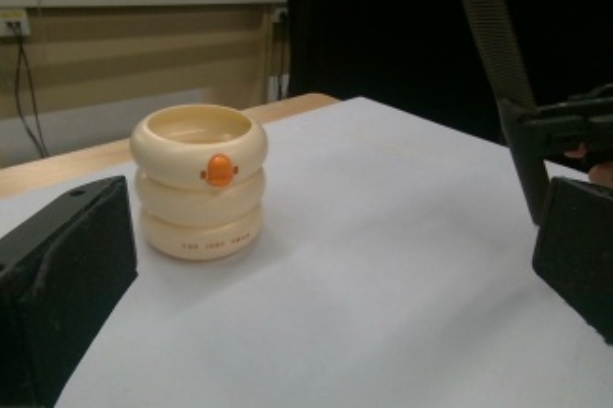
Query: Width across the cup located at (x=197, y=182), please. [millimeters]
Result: I'd say 98 millimeters.
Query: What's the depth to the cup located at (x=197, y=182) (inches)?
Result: The cup located at (x=197, y=182) sits about 10.9 inches away.
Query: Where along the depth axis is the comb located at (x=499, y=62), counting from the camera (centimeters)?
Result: 25.1 centimeters from the camera.
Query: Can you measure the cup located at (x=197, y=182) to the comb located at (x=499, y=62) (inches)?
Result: ~8.2 inches
